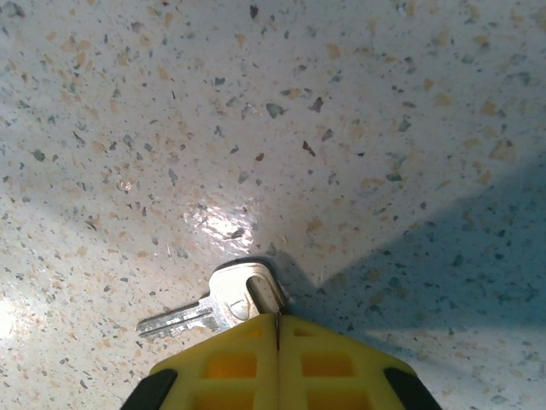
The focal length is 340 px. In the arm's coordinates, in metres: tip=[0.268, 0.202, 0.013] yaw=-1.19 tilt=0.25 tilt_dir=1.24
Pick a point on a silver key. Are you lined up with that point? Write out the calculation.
Silver key: pixel (223, 302)
Going straight down, the gripper lands at: (281, 323)
Gap right in the picture ≈ -0.017 m
Gap up in the picture ≈ 0.005 m
Picture right, in the arm's axes = (cos(yaw), sin(yaw)) = (cos(-1.19), sin(-1.19)) = (0.372, -0.928)
Picture up, in the arm's axes = (-sin(yaw), cos(yaw)) = (0.928, 0.372)
Move = gap right × picture right + gap up × picture up = -0.017 × (0.372, -0.928) + 0.005 × (0.928, 0.372) = (-0.002, 0.018) m
Target = tip + move = (0.268, 0.202) + (-0.002, 0.018) = (0.266, 0.220) m
Length of the move = √((-0.002)² + 0.018²) = 0.018 m
Lined up (within 0.02 m)? 0.018 < 0.02, so yes
